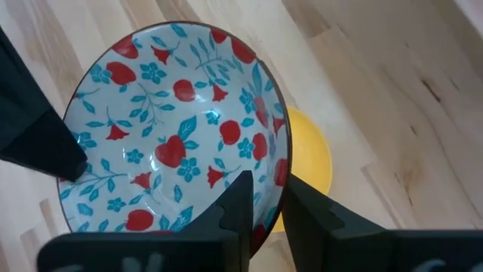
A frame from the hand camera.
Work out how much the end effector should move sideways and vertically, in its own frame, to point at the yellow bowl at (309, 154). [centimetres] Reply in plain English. It's 5.9 cm right and 5.1 cm down.
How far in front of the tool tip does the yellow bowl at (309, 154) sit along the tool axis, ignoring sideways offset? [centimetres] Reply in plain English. 13.9 cm along the approach axis.
